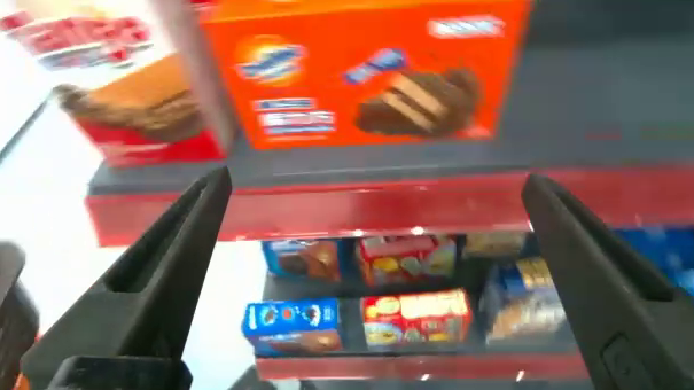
Q: Report the depth value at the surface at (290, 353). Use a full sentence.
A: The depth of the surface at (290, 353) is 22.6 inches.
Q: How far off is the surface at (205, 82) from whoever took this picture? Use a full sentence.
A: The estimated depth of the surface at (205, 82) from the camera is 9.7 inches.
Q: Can you tell me which is farther away, the surface at (439, 305) or the surface at (155, 204)? Use a full sentence.
A: Checking the surface at (439, 305) against the surface at (155, 204), the farther from the camera turns out to be the surface at (439, 305).
Q: Would you say the surface at (645, 273) or the surface at (139, 139) is farther from the camera? Use a full sentence.
A: Of the pair the surface at (645, 273) and the surface at (139, 139), the one farther out is the surface at (139, 139).
Q: Give the depth of the surface at (283, 96) relative to the camera. Use a full sentence.
A: The range from the camera to the surface at (283, 96) is 9.6 inches.
Q: I want to know how far the surface at (205, 82) is from the surface at (139, 139). Use a full sentence.
A: The surface at (205, 82) and the surface at (139, 139) sit about 2.7 inches from each other.
